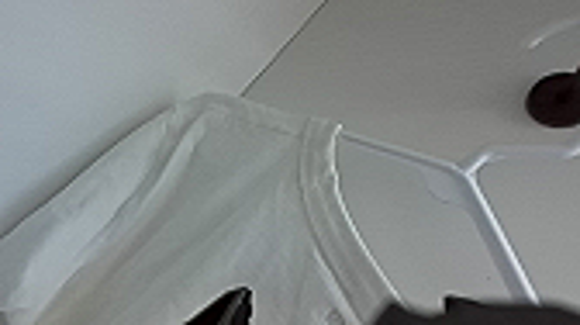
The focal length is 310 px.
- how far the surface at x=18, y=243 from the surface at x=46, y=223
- 2.6 cm
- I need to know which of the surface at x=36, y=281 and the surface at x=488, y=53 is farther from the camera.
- the surface at x=488, y=53
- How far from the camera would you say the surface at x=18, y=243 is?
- 25.2 cm
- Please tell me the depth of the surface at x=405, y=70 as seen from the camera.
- 29.4 cm
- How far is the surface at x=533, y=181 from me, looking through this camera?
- 26.1 cm
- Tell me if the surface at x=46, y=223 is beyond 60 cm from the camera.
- no
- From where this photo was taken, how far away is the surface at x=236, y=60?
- 34.4 cm
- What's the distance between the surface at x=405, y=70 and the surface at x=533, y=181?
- 14.6 cm
